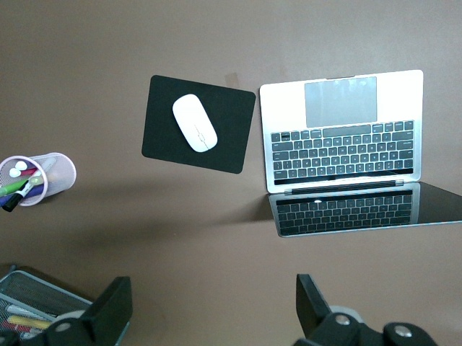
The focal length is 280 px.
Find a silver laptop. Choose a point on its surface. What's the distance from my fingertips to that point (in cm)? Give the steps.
Where the fingertips would meet: at (215, 281), depth ≈ 16.4 cm
Silver laptop: at (342, 137), depth ≈ 53.7 cm
Forward = object depth − fingertip depth = 53.7 − 16.4 = 37.3 cm
Right of the fingertips ≈ 22.1 cm
Down from the fingertips ≈ -13.7 cm
Straight-line distance = √(forward² + right² + down²) = √(37.3² + 22.1² + (-13.7)²) = 45.5 cm
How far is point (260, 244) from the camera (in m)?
0.588
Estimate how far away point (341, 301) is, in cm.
60.2
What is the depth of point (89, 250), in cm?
60.7
